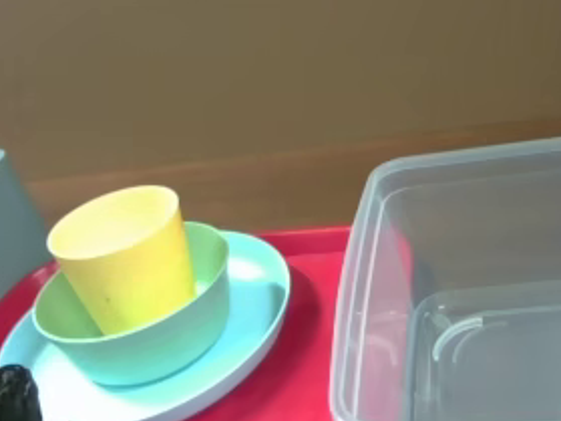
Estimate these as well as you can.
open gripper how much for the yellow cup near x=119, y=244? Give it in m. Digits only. 0.06
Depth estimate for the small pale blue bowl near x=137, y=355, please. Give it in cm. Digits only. 35
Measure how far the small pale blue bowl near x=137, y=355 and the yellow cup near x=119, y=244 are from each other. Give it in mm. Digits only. 61
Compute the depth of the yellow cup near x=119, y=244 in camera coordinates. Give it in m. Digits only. 0.35
